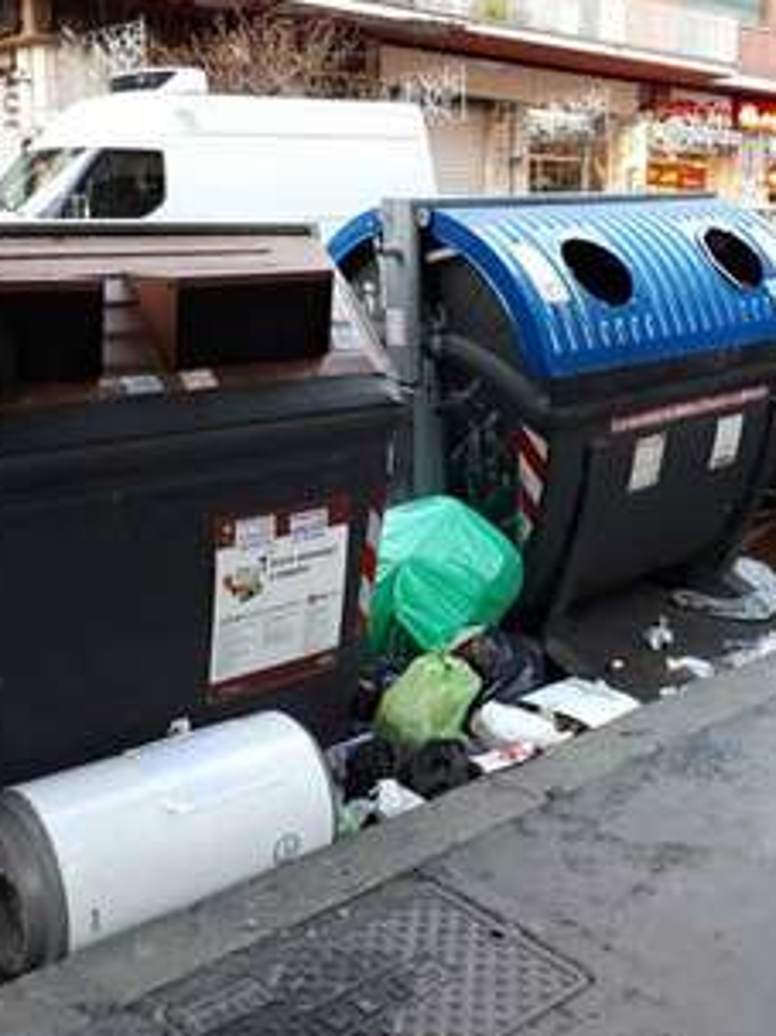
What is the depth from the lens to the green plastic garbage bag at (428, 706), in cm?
372.7
